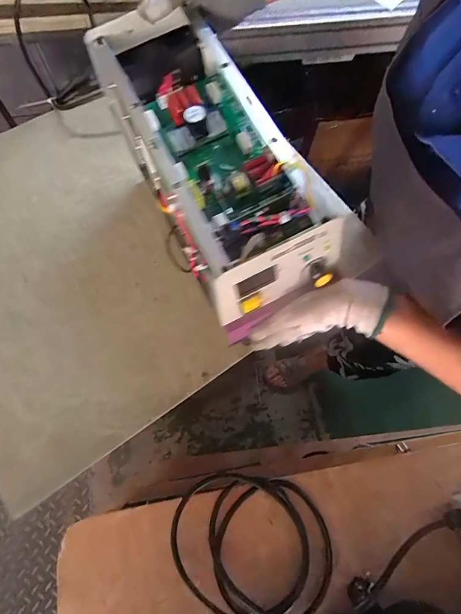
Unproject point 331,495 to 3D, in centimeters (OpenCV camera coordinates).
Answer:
(16.3, 30.6, 55.2)

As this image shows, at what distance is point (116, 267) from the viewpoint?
22.76 inches

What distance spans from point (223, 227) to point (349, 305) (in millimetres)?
153

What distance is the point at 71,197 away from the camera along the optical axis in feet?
1.99

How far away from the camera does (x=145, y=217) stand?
60.8 centimetres

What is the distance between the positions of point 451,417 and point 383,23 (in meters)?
1.10

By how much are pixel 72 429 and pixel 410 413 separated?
104.4 centimetres

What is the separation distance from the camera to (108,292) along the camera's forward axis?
22.09 inches

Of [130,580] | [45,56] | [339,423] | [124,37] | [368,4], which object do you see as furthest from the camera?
[45,56]

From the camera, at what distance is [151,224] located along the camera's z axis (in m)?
0.61

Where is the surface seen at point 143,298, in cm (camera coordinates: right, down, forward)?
(-14.3, -1.4, 55.9)

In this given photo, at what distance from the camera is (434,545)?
1.770 feet

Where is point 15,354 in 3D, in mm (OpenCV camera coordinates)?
(-325, 71, 508)

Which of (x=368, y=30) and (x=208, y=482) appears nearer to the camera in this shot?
(x=208, y=482)

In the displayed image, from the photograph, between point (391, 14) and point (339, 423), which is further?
point (339, 423)

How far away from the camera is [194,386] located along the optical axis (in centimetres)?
50.8

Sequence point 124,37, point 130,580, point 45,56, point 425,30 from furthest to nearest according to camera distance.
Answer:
point 45,56 → point 130,580 → point 124,37 → point 425,30

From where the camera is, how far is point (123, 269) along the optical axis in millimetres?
578

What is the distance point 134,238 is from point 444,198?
0.48 metres

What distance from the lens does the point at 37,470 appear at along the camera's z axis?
452mm

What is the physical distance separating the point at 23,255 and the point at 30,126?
0.880 feet

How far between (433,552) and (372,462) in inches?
6.08

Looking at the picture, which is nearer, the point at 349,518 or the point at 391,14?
the point at 349,518
